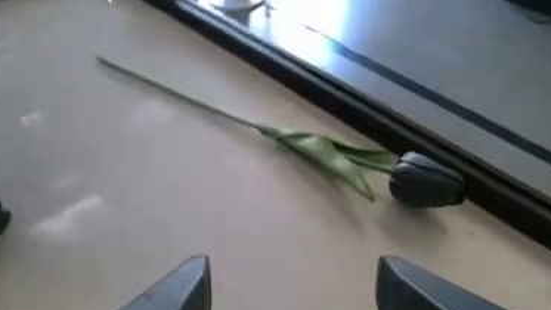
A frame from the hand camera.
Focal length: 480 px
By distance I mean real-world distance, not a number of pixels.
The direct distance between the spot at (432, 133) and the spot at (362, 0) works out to 2486 mm.
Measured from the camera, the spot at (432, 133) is 356 mm away.
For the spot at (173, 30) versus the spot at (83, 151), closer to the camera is the spot at (83, 151).
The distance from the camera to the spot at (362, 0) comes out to 2679 mm.
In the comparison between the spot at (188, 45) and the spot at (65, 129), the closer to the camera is the spot at (65, 129).
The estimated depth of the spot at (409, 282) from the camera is 87 mm.
